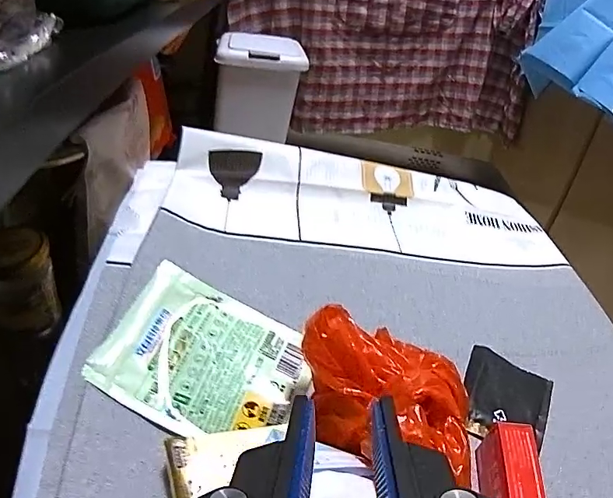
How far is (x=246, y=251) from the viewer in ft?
1.332

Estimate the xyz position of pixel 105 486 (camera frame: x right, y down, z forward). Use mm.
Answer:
(-104, 117, 205)

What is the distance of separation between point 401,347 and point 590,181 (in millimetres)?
871

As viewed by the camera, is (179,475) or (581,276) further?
(581,276)

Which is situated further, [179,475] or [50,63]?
[50,63]

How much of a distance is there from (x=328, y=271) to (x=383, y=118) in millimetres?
932

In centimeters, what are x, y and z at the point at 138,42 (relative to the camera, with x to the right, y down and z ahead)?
(-16.3, -20.0, 41.2)

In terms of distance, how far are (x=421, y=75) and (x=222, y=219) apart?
933 mm

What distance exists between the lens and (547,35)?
855mm

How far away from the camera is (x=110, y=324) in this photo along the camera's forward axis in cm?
30.3

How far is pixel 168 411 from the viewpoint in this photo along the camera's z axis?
25.5 centimetres

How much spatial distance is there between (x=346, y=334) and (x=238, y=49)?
33.15 inches

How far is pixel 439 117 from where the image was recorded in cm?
124.5

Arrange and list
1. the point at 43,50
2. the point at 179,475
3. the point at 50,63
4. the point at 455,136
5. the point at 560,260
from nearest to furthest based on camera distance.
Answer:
the point at 179,475
the point at 50,63
the point at 43,50
the point at 560,260
the point at 455,136

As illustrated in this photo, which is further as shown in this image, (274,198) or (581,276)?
(581,276)

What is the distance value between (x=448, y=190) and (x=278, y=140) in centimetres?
61.7

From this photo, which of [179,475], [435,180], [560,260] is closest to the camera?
[179,475]

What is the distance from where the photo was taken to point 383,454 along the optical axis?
0.092 m

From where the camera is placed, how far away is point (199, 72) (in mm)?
1060

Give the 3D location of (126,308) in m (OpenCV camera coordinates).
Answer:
(-0.120, 0.037, 0.301)

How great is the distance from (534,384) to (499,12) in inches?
41.99

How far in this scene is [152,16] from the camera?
0.482 m

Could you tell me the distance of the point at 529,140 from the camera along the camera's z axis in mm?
1148
